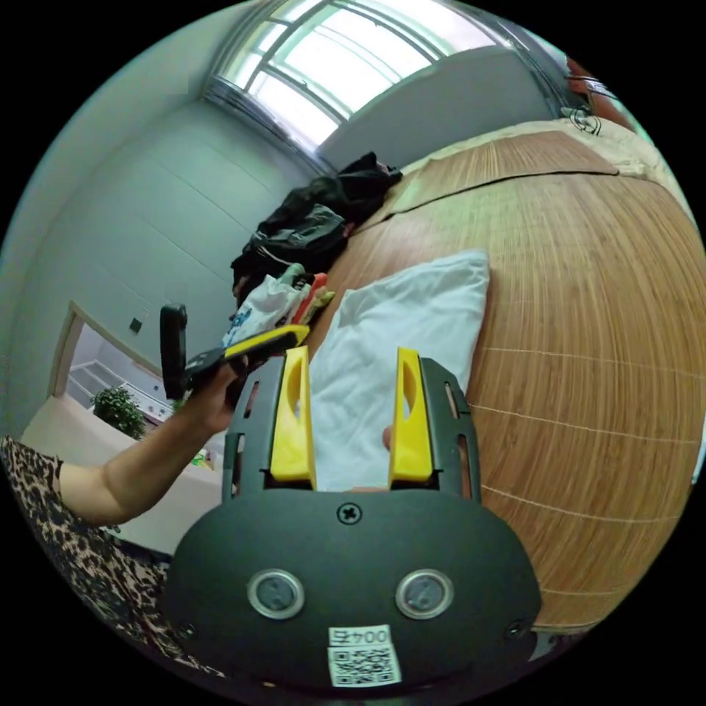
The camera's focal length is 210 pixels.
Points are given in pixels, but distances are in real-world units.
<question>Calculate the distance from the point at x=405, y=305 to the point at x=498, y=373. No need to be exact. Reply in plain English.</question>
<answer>The point at x=498, y=373 lies at a distance from the point at x=405, y=305 of about 18 cm.</answer>
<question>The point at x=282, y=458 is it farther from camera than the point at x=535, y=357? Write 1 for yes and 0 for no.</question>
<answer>0</answer>
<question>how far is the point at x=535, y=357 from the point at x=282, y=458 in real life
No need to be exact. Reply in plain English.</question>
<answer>Between the point at x=282, y=458 and the point at x=535, y=357, the distance is 23 cm.</answer>
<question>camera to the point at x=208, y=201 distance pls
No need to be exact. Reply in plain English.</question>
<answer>The point at x=208, y=201 appears at a camera distance of 134 cm.</answer>
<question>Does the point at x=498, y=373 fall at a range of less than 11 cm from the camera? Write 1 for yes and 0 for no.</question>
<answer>0</answer>
